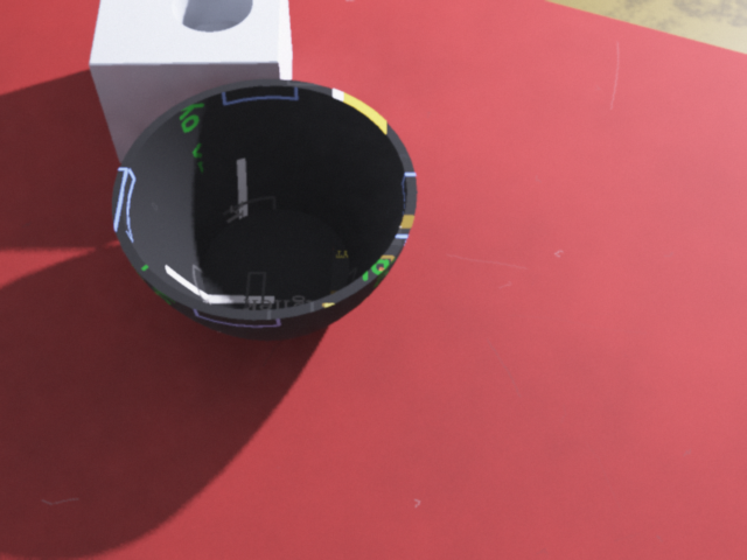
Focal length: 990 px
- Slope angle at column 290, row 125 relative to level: 70°
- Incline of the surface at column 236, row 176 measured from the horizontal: 62°
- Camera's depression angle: 57°
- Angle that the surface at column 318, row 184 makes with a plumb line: 30°
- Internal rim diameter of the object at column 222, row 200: 0.086 metres
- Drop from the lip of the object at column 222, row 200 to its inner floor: 0.043 metres
